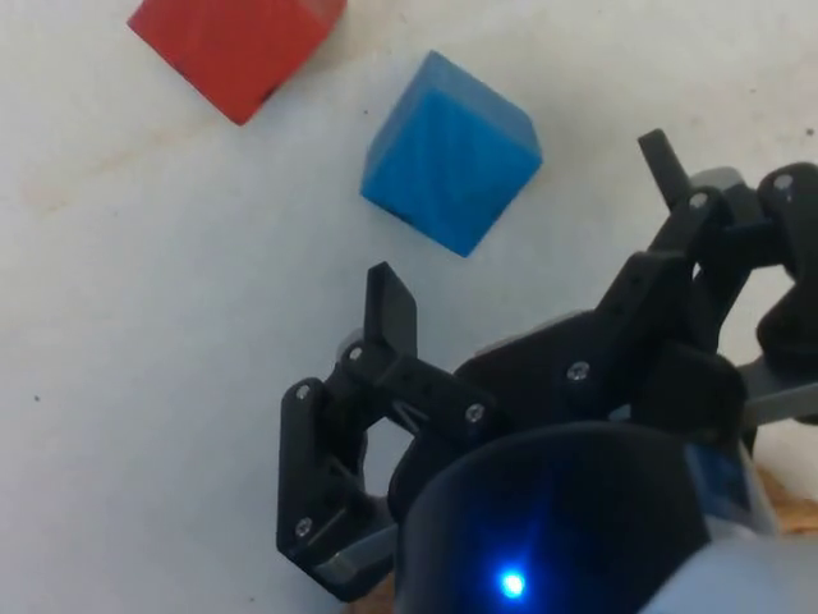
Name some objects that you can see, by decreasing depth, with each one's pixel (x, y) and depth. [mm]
1. blue cube: [453, 152]; 277 mm
2. red cube: [235, 53]; 264 mm

